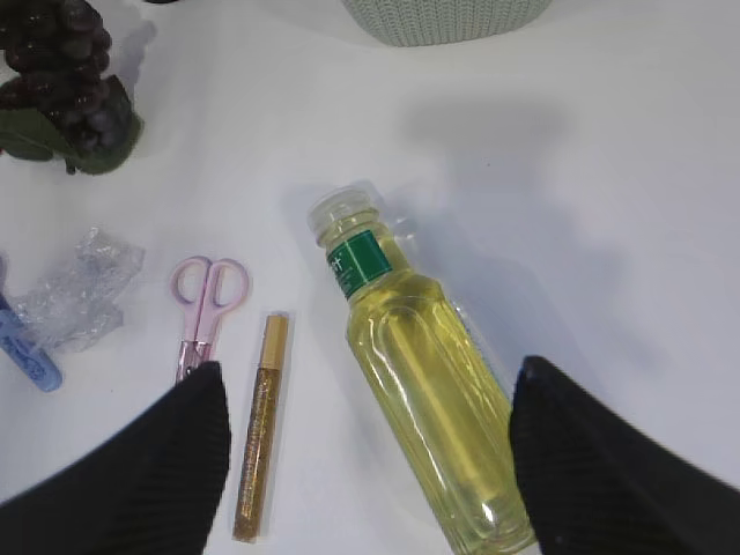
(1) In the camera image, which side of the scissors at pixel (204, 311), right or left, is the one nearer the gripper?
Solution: right
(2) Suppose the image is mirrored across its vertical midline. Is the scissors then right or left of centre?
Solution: right
